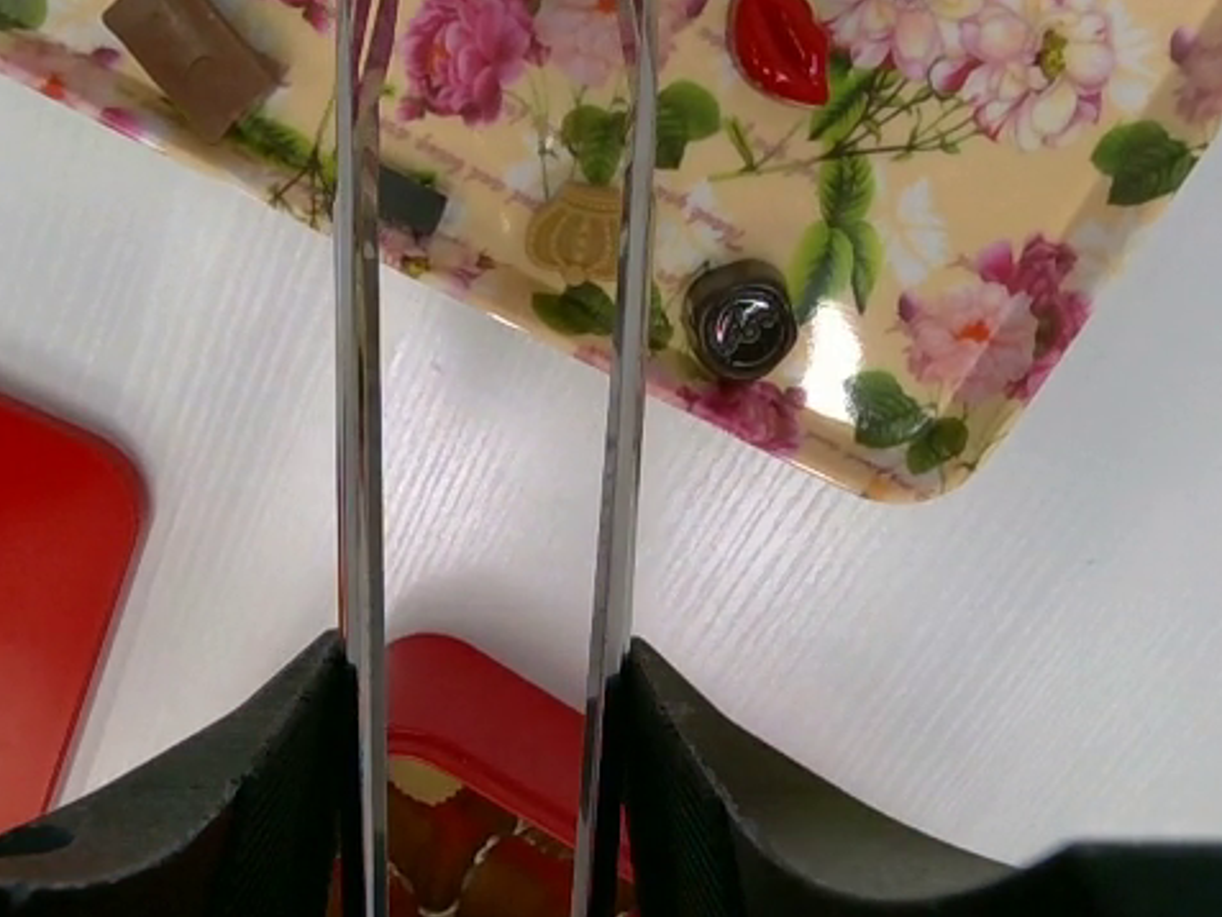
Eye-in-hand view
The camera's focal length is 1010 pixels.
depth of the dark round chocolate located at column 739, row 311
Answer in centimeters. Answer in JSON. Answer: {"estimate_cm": 23.8}
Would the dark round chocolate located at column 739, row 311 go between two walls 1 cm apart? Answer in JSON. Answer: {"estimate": false}
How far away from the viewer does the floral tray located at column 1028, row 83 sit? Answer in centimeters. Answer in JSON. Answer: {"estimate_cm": 22.7}
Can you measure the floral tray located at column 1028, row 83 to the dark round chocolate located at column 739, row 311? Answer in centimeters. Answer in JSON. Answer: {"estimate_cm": 8.2}
